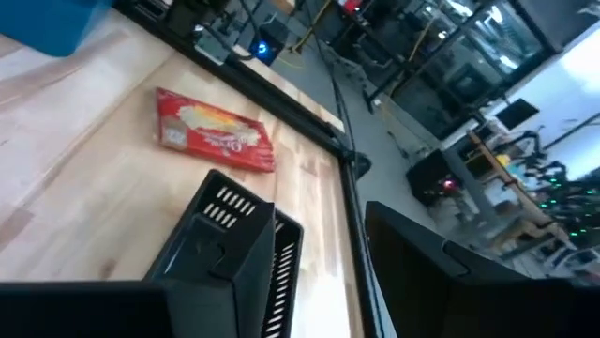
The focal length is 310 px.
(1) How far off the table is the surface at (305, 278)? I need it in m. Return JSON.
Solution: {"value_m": 0.000}
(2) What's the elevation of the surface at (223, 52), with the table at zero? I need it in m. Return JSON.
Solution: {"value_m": 0.025}
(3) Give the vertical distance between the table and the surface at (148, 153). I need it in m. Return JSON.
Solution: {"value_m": 0.000}
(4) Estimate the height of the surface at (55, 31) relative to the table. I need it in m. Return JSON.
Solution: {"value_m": 0.031}
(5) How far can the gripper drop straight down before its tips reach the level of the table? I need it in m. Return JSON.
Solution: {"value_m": 0.191}
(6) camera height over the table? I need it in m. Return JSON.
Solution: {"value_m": 0.251}
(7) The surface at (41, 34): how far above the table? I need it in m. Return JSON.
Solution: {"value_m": 0.022}
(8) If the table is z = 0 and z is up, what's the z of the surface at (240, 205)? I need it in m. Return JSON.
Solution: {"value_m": 0.034}
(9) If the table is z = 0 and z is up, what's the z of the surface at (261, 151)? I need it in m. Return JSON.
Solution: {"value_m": 0.018}
